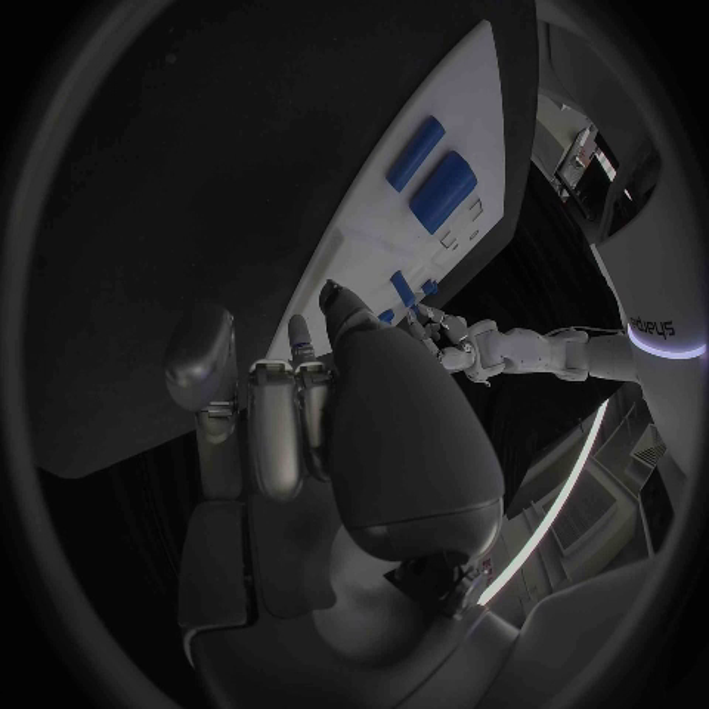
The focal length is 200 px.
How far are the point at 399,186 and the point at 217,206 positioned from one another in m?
0.118

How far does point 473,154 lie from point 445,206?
2.94 inches

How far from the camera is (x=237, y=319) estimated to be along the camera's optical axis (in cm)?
16.3

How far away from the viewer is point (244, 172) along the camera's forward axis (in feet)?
0.258

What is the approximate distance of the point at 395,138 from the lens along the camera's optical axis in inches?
3.87

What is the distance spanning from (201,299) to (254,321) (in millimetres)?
62

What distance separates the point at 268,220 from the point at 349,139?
65mm

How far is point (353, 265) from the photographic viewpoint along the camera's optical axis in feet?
0.565

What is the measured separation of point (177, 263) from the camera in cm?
9.0

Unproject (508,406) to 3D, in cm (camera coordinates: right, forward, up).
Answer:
(110.4, 109.7, -29.7)

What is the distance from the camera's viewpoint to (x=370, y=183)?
0.399ft

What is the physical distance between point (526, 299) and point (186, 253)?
1.734 meters

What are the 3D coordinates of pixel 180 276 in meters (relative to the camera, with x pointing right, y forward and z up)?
(-0.109, 0.097, 0.040)

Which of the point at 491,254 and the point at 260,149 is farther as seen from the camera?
the point at 491,254

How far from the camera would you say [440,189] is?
0.133 metres

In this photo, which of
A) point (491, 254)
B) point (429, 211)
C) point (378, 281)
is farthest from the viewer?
point (491, 254)

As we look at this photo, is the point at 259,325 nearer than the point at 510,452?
Yes

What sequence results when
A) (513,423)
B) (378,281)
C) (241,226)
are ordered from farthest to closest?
(513,423) → (378,281) → (241,226)

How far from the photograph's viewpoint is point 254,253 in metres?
0.124

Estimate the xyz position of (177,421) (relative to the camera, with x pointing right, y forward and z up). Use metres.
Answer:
(-0.251, 0.220, -0.080)

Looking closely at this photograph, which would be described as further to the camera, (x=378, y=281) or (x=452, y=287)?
(x=452, y=287)

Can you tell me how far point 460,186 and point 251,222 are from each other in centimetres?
16.0

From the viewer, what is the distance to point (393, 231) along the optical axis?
18.5 cm
